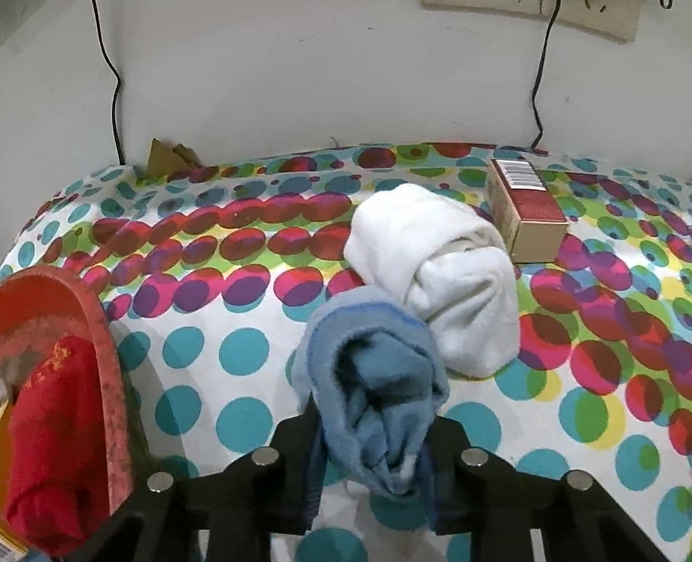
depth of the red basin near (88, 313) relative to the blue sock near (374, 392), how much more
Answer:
Approximately 37 mm.
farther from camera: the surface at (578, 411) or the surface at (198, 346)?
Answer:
The surface at (198, 346) is deeper.
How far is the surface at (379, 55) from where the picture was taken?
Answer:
It's roughly 214 mm from the lens.
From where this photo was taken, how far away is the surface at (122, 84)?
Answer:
I'd say 234 mm.
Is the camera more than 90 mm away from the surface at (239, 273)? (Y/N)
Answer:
Y
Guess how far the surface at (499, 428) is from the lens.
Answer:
Maybe 115 mm.
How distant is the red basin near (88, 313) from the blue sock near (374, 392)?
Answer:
Somewhere around 133 mm.
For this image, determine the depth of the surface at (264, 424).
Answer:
Its depth is about 129 mm.
